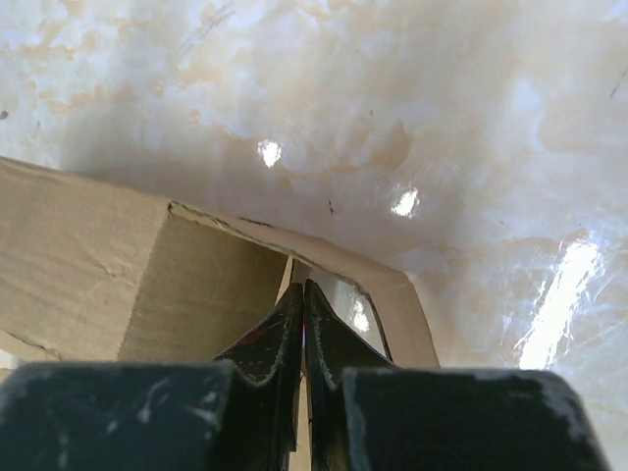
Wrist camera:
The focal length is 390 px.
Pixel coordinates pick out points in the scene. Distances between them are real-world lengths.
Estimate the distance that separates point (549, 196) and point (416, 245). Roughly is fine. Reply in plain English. approx 53 millimetres
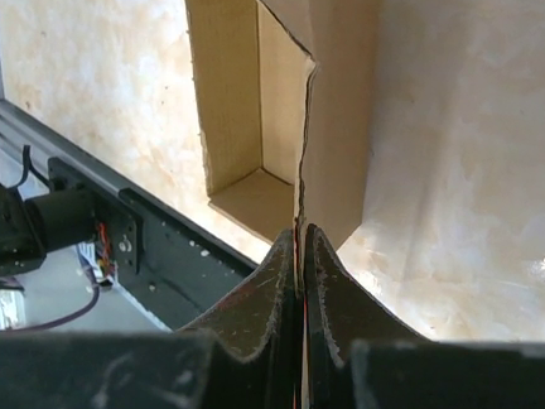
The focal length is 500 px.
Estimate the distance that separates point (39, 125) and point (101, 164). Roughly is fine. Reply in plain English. approx 152 millimetres
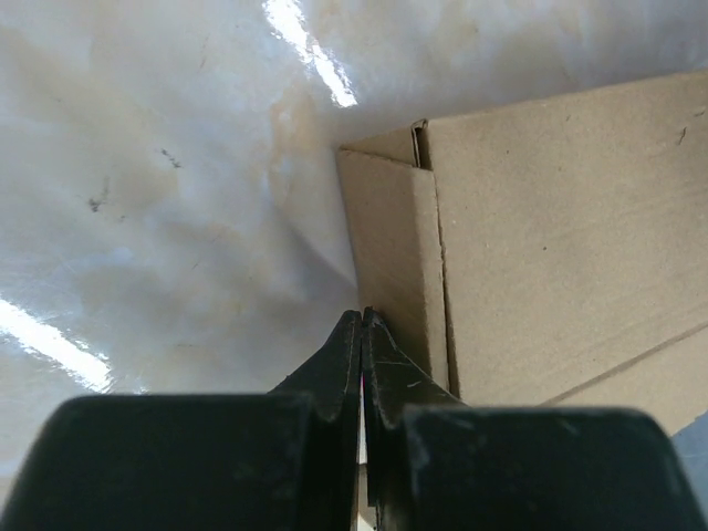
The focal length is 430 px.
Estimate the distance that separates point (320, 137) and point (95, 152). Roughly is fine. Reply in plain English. approx 63 millimetres
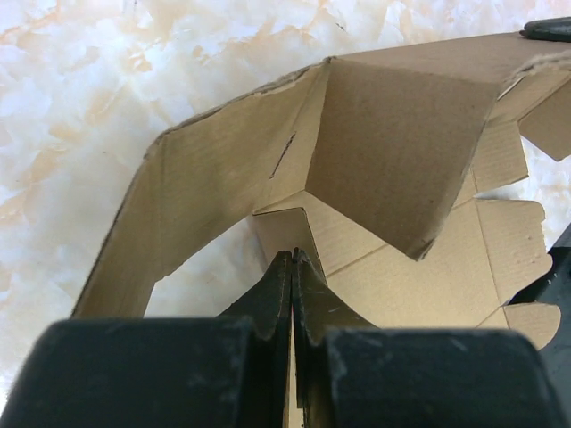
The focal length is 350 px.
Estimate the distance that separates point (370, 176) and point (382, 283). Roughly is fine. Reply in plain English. approx 139 millimetres
